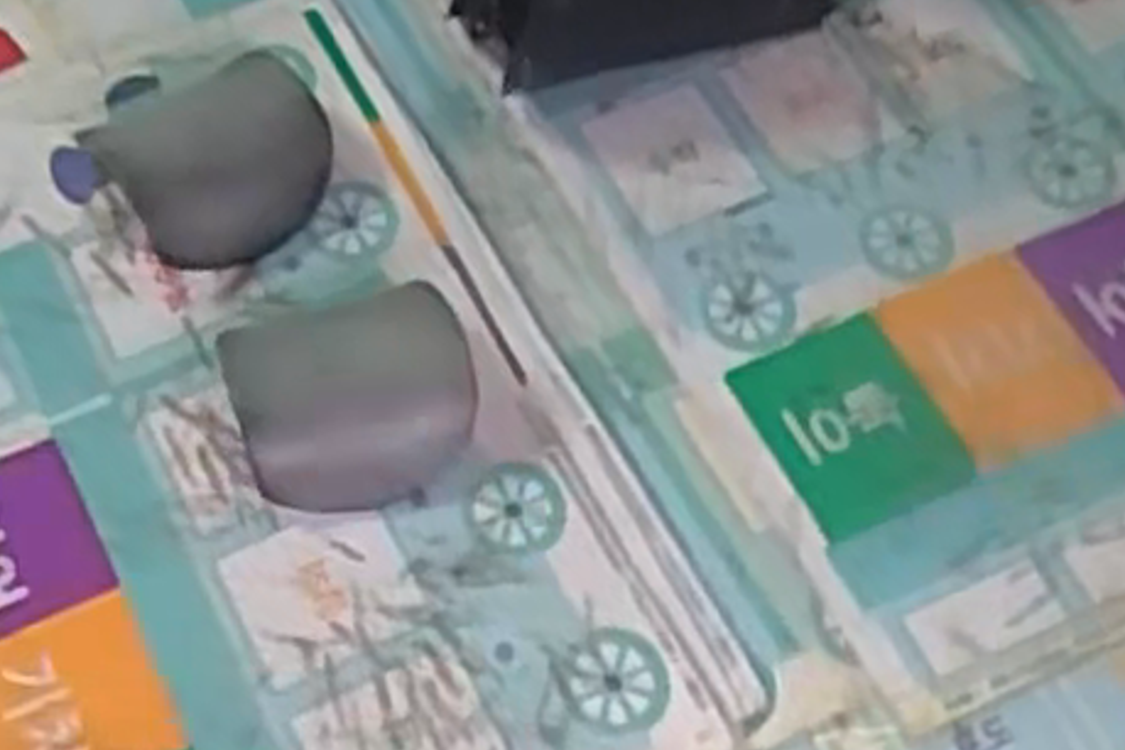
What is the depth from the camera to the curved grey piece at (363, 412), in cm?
70.7
